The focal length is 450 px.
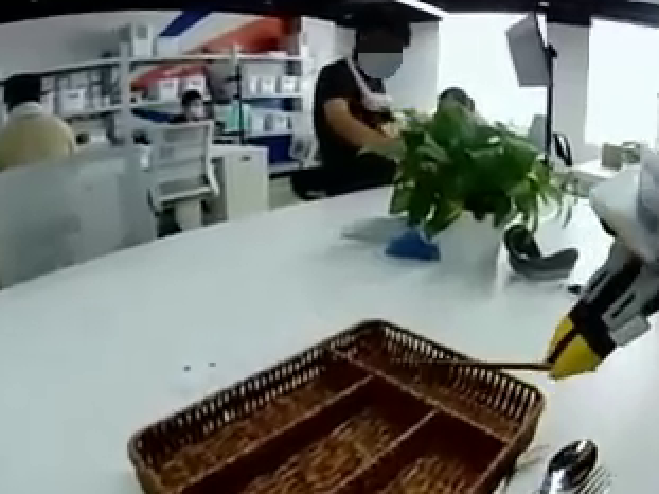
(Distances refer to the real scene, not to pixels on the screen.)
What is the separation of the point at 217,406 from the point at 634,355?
2.029 ft

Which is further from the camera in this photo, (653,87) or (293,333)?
(653,87)

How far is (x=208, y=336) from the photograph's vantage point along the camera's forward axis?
0.63 m

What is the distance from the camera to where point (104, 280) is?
2.719 ft

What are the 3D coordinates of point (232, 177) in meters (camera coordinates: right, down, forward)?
(-0.666, -0.493, 3.025)

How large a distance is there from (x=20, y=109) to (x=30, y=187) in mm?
984

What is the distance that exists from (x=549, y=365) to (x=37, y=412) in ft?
1.85

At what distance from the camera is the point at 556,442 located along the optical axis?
1.349 feet

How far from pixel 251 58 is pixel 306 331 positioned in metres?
4.84

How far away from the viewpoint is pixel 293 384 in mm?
492

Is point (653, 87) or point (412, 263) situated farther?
point (653, 87)

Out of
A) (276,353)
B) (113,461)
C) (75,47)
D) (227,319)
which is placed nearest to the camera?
(113,461)

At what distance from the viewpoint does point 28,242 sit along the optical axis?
972 millimetres

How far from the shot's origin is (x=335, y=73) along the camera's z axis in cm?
172.7

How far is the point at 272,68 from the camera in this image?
5038 millimetres

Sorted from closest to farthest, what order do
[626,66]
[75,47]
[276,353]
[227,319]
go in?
[276,353], [227,319], [75,47], [626,66]

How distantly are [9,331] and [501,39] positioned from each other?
5607 millimetres

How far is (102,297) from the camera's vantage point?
75.0cm

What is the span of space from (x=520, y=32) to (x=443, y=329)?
2.02 meters

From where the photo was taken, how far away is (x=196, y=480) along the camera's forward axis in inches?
12.51

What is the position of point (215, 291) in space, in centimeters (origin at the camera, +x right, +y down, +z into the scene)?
(-20.4, 7.7, 77.6)

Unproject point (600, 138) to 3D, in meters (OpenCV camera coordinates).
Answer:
(3.111, -1.351, 4.391)

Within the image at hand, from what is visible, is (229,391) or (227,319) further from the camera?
(227,319)
